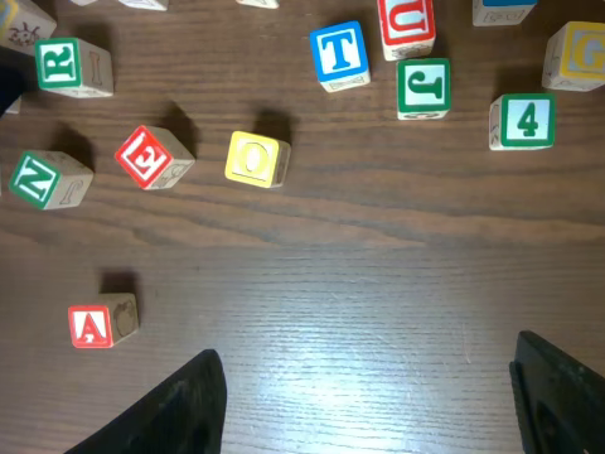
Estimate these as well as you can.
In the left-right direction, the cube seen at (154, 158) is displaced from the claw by 128 millimeters left.
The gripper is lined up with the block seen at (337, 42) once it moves 12 millimeters left and 69 millimeters up.
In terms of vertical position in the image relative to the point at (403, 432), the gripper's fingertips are further up.
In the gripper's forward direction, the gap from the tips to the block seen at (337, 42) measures 187 millimeters.
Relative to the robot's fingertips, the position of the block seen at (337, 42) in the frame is higher.
